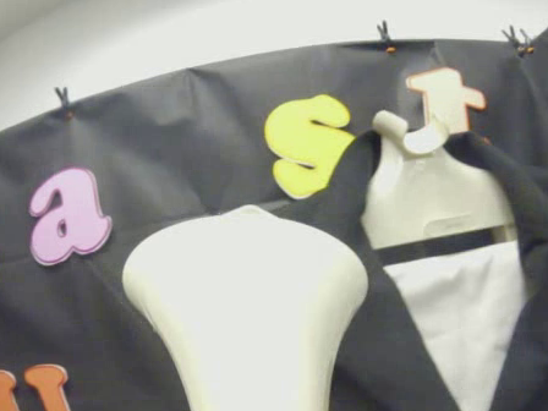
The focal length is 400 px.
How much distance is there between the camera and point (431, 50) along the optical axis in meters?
0.867

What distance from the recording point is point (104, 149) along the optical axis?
2.519 feet

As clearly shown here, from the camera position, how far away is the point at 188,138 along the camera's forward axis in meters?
0.765

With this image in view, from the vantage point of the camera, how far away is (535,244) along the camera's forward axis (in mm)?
261

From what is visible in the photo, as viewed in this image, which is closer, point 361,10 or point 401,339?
point 401,339

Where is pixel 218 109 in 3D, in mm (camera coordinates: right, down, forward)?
(-109, -225, 783)

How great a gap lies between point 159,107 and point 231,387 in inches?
30.41

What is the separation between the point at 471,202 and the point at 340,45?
698mm

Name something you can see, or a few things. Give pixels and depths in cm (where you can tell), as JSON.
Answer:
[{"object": "white room wall", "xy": [259, 4], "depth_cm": 91.5}, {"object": "white panel", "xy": [467, 322], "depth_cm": 24.6}, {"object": "pale hanger", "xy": [425, 186]}, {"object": "cream-white garment steamer", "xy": [250, 371], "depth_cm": 11.0}]

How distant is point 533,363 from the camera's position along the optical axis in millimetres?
214

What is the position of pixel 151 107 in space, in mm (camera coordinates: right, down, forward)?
(-248, -243, 785)

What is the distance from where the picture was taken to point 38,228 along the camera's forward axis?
0.732 meters

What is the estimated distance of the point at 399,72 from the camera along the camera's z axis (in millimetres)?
845

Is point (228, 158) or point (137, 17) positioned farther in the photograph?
point (137, 17)

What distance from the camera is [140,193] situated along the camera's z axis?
2.409 feet

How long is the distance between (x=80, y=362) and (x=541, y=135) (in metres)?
1.189

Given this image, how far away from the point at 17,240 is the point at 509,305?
0.860m

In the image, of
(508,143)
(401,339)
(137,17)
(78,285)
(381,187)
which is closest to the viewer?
(401,339)
